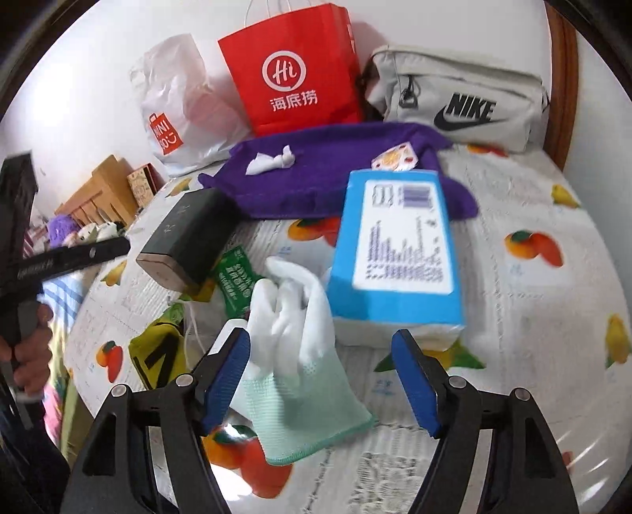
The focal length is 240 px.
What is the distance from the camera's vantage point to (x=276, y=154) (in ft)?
1.349

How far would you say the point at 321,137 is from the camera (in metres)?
0.392

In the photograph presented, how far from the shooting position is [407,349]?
9.4cm

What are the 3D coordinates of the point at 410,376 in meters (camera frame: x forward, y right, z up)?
(0.087, 0.036, -0.043)

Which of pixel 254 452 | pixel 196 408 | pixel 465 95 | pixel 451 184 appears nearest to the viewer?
pixel 196 408

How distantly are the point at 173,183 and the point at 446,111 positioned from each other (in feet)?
2.003

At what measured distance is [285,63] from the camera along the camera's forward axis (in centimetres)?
31.3

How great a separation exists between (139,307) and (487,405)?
0.370m

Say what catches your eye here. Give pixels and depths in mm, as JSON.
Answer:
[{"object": "fruit-printed bed cover", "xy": [514, 316], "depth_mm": 161}, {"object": "blue tissue pack", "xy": [394, 253], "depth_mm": 160}]

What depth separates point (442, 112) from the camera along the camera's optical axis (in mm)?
306

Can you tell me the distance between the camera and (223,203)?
0.277 meters

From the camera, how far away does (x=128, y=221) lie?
2.679ft

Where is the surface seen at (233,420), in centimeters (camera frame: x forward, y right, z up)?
(16.4, -7.3, -12.5)

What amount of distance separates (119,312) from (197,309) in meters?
0.205

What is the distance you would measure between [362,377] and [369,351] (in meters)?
0.022

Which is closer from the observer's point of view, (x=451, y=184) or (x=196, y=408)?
(x=196, y=408)

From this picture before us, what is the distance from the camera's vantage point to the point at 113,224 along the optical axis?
2.981 ft

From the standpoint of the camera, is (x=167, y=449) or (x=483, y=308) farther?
(x=483, y=308)
